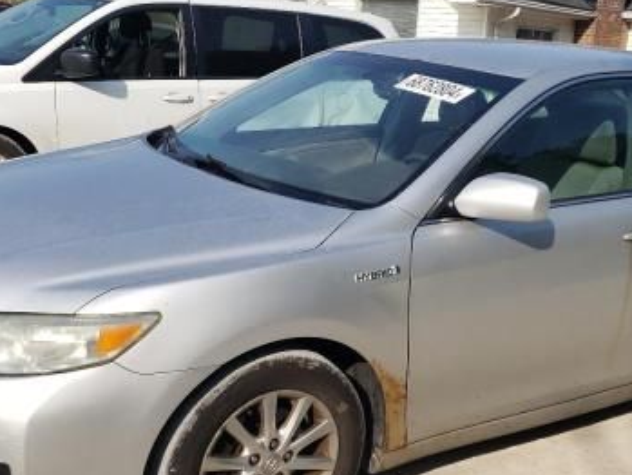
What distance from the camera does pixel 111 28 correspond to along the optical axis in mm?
7008

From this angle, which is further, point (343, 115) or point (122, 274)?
point (343, 115)

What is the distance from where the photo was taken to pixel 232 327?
267 centimetres

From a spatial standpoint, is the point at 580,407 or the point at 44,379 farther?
the point at 580,407

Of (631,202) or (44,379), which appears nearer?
(44,379)

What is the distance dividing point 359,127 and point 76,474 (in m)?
1.80

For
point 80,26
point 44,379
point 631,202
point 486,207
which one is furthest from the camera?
point 80,26

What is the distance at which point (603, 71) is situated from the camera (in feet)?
12.0

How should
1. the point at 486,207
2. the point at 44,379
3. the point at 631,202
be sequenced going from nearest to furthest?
the point at 44,379
the point at 486,207
the point at 631,202

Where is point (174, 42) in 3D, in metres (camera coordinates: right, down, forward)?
(-1.04, -1.44, 7.20)

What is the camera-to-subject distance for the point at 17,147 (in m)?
6.67

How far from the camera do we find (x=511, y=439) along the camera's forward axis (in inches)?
155

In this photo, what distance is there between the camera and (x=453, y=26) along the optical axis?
17.9 m

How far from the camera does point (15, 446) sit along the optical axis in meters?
2.48

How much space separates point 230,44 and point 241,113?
3478mm

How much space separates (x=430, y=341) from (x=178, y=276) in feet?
3.00

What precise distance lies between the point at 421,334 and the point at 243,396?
0.67m

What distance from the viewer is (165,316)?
8.52ft

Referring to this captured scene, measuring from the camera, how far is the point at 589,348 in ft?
11.6

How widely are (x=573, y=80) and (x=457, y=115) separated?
0.52 metres

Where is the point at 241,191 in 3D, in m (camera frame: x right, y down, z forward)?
(-0.25, -0.16, 3.26)

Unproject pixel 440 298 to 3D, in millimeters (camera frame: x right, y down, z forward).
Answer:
(414, 201, 3090)

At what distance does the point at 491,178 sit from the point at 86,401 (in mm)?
1453
